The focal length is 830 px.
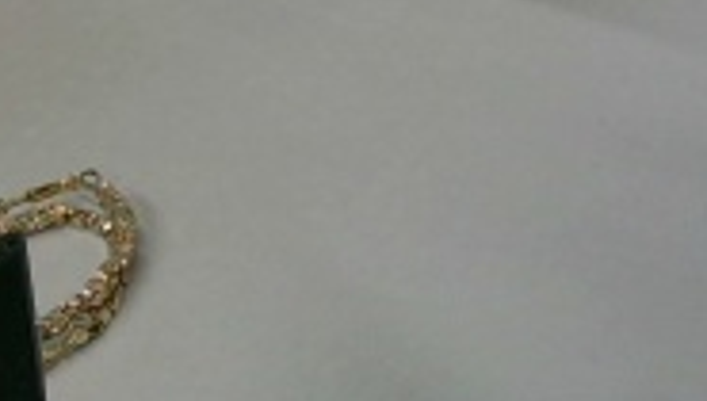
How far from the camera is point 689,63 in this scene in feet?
0.569

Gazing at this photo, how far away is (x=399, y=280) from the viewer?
154 mm

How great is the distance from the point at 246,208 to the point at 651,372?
87 mm

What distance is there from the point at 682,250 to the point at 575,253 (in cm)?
1.8

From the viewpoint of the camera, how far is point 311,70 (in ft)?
0.660

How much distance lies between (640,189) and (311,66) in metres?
0.085

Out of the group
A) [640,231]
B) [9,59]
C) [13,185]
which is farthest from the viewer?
[9,59]

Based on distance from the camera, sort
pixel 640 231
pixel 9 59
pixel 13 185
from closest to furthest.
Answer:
pixel 640 231, pixel 13 185, pixel 9 59

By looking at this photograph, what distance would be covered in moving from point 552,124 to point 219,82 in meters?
0.083

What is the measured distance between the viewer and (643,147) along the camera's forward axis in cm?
16.2

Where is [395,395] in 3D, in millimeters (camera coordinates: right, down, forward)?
(7, 33, 139)

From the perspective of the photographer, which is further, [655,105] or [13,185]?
[13,185]

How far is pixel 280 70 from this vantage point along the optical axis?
0.671 feet

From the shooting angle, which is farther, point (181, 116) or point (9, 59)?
point (9, 59)

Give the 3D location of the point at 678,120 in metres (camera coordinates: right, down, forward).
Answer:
(0.065, -0.016, 0.164)

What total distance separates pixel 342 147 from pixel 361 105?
1.4 cm

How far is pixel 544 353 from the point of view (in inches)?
5.42

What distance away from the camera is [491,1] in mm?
203

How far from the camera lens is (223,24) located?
0.730ft

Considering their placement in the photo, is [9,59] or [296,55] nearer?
[296,55]

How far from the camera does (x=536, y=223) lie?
15.6 centimetres

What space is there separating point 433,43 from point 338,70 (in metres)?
0.024

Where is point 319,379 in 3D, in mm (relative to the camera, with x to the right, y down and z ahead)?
(-6, 31, 144)
